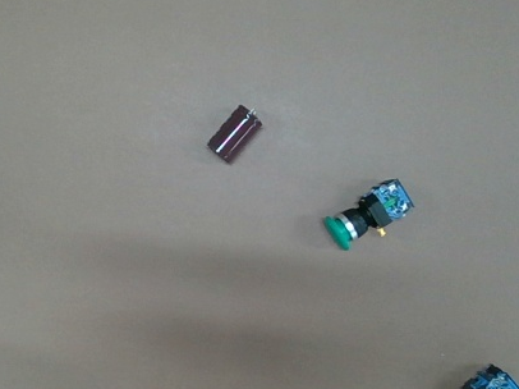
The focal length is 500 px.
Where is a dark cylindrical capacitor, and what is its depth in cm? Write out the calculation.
Pixel: (238, 131)
Edge pixels: (217, 155), (253, 111)
Size in pixels = √((253 − 217)² + (155 − 111)²) = 57 px
Actual size ≈ 5.3 cm
Distance = focal length × actual size / size in pixels = 500 × 5.3 / 57 = 46.5 cm
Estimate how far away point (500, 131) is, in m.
0.48
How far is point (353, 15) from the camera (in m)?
0.48
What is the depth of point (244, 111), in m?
0.47
